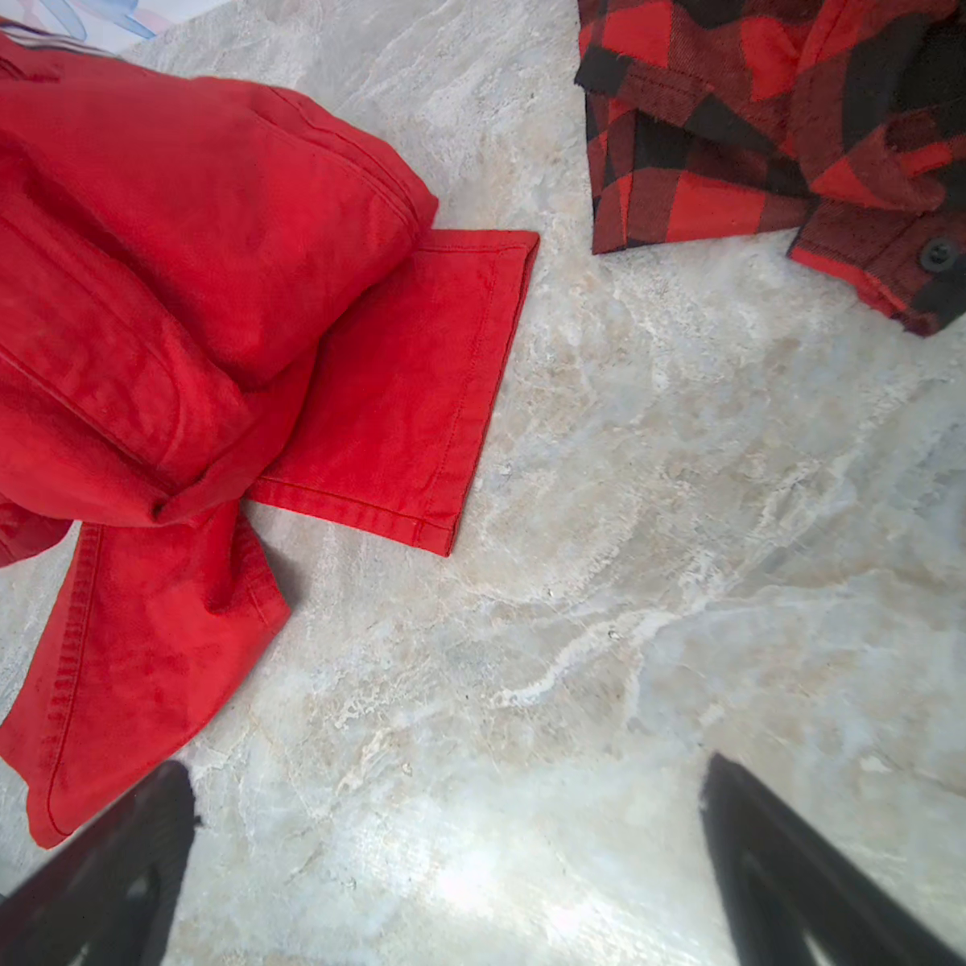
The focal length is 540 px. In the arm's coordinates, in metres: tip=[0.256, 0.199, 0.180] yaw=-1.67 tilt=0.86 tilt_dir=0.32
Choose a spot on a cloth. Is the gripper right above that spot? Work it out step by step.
Cloth: at (116, 299)
Where the gripper would land: (610, 708)
Error right in the picture ≈ -0.157 m
Error up in the picture ≈ 0.150 m
Picture right, in the arm's axes = (cos(yaw), sin(yaw)) = (cos(-1.67), sin(-1.67)) = (-0.099, -0.995)
Picture up, in the arm's axes = (-sin(yaw), cos(yaw)) = (0.995, -0.099)
Move = error right × picture right + error up × picture up = -0.157 × (-0.099, -0.995) + 0.150 × (0.995, -0.099) = (0.165, 0.141) m
New position = tip + move = (0.256, 0.199) + (0.165, 0.141) = (0.421, 0.340) m
Distance to move = √(0.165² + 0.141²) = 0.217 m
Lined up (within 0.02 m)? 0.217 ≥ 0.02, so no
